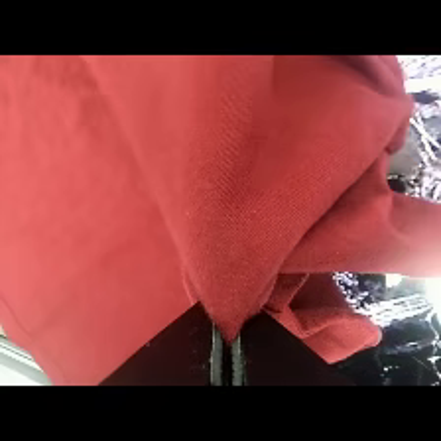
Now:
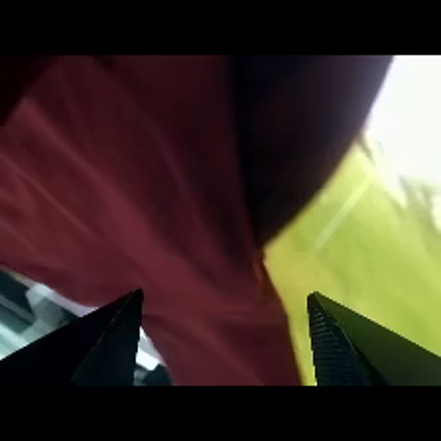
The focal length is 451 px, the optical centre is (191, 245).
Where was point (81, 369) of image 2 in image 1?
on the gripper
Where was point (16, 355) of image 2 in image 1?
on the gripper
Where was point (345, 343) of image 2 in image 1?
on the gripper
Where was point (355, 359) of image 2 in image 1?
on the gripper
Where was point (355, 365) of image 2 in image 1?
on the gripper
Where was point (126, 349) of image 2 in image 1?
on the gripper
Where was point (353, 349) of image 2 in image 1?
on the gripper
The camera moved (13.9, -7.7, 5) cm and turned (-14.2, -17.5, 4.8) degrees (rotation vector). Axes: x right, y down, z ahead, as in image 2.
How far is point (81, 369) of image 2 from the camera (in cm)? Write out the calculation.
In image 1: it moves with the camera, so can't triangulate
Estimated depth ≈ 12.2 cm
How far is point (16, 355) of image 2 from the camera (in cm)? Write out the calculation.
In image 1: it moves with the camera, so can't triangulate
Estimated depth ≈ 11.7 cm
